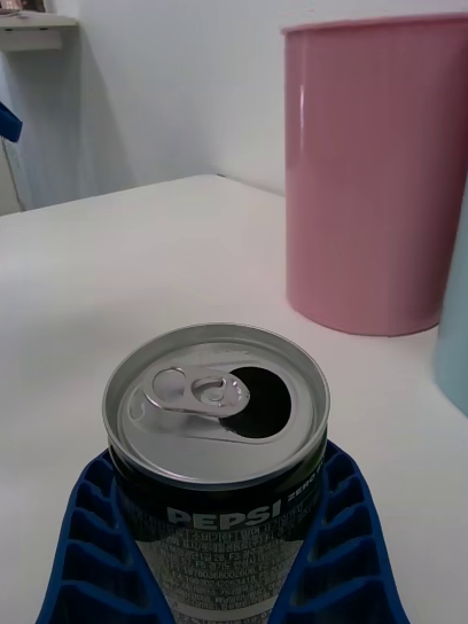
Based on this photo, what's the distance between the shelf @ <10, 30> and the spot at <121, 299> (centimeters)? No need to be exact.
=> About 115 cm.
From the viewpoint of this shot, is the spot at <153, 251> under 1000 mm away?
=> Yes.
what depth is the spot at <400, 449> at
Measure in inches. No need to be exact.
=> About 11 in.
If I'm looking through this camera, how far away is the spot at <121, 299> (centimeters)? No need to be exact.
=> About 44 cm.
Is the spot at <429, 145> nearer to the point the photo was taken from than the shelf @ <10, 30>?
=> Yes.
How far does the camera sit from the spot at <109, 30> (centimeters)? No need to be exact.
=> About 105 cm.
